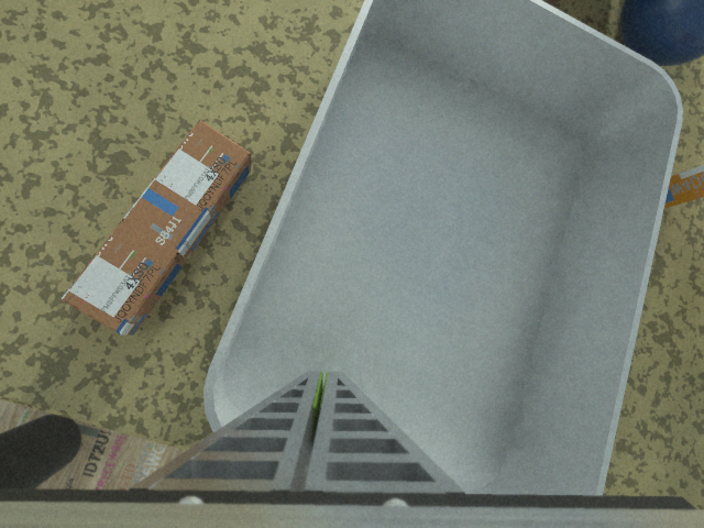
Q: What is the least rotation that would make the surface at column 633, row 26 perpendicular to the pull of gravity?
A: 76 degrees
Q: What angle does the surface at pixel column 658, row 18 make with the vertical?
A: 13 degrees
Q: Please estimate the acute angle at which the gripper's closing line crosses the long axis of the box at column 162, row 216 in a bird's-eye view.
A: 60 degrees
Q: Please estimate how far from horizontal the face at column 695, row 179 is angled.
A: 90 degrees
